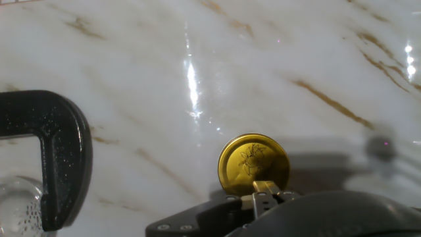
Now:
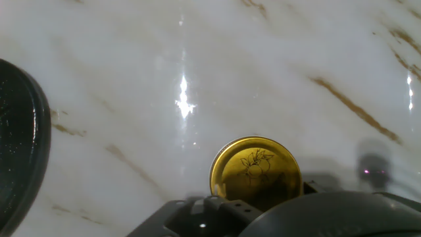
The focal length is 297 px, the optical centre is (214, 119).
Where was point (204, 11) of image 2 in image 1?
[201, 35]
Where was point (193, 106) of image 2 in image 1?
[200, 113]
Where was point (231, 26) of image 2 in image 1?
[224, 45]
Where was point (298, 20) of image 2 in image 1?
[279, 34]
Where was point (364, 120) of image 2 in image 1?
[340, 111]
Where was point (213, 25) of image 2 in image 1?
[210, 45]
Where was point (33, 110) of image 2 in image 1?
[77, 128]
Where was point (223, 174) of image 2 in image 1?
[228, 166]
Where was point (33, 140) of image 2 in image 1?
[81, 152]
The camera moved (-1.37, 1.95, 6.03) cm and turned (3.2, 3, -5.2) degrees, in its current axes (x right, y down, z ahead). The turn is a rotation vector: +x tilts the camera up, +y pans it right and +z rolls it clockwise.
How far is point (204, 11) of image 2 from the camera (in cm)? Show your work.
In image 1: (201, 35)
Lens distortion: small
Corrected for the turn = (201, 35) rotated by (-3.2, -3, 5.2) degrees = (193, 51)
Parallax in y = 51 − 11 = 40 px
Pixels from centre = 51 − 119 = -68 px
Depth = (focal length × move down − pixels from centre × move ahead) / parallax = (297 × 1.95 − (-68) × 6.03) / 40 = (579.15 − (-410.04)) / 40 = 989.19 / 40 = 24.7 cm
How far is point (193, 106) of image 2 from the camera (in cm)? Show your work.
In image 1: (200, 113)
Lens distortion: small
Corrected for the turn = (200, 113) rotated by (-3.2, -3, 5.2) degrees = (184, 128)
Parallax in y = 128 − 106 = 22 px
Pixels from centre = 128 − 119 = 9 px
Depth = (focal length × move down − pixels from centre × move ahead) / parallax = (297 × 1.95 − 9 × 6.03) / 22 = (579.15 − 54.27) / 22 = 524.88 / 22 = 23.9 cm
